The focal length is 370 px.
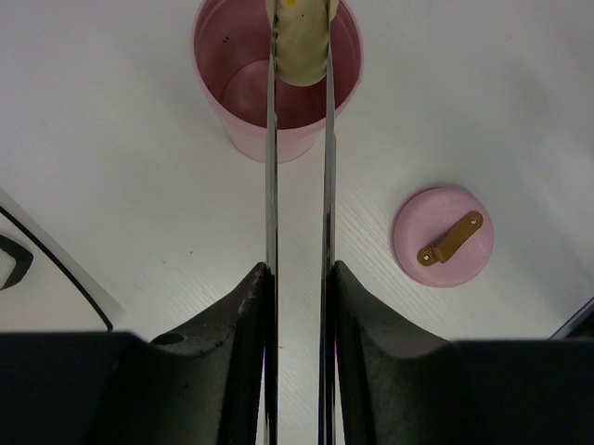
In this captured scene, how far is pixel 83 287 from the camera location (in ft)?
1.139

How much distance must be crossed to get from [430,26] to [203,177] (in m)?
0.289

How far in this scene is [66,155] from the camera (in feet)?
1.158

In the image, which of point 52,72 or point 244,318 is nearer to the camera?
point 244,318

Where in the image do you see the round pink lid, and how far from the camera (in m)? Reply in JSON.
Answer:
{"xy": [427, 222], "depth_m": 0.371}

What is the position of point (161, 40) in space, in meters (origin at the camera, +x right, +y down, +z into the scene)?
(-0.139, -0.183, 0.357)

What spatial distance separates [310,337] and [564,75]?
0.407 m

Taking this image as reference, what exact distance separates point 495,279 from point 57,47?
51.5 centimetres

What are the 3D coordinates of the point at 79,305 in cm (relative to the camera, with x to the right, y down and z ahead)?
(-21.9, 8.0, 35.3)

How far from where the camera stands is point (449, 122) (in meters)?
0.393

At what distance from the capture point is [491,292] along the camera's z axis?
1.338ft

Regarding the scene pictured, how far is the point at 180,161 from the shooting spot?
0.365 metres

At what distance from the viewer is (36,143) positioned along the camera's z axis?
1.147ft

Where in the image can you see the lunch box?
(243,139)

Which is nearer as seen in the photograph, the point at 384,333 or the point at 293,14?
the point at 384,333

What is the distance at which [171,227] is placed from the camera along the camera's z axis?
36.7 centimetres

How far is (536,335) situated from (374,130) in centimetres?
30.2

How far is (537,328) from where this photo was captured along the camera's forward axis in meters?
0.416

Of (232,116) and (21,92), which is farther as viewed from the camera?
(21,92)
